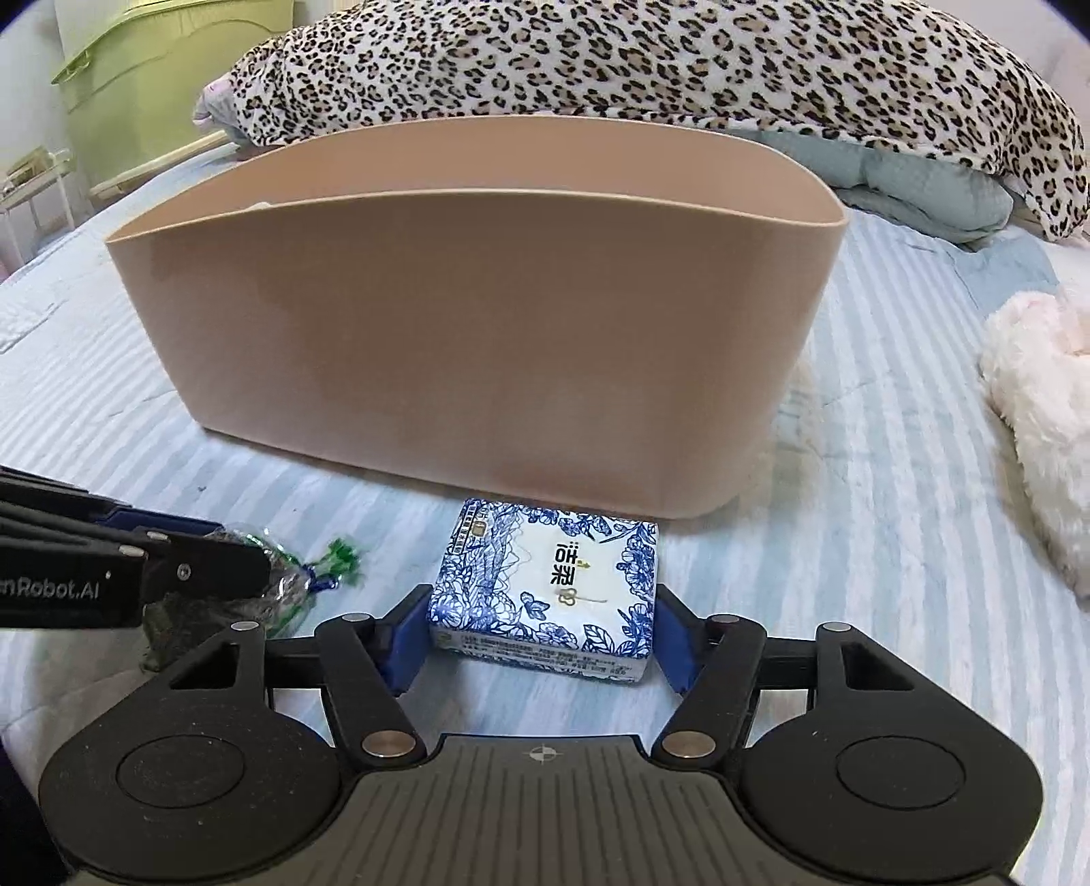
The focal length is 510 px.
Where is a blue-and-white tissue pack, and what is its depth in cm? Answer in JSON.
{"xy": [546, 587], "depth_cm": 12.5}
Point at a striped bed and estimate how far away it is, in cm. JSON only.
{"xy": [852, 518], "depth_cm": 18.2}
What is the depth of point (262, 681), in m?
0.07
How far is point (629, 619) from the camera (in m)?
0.12
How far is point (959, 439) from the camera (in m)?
0.21
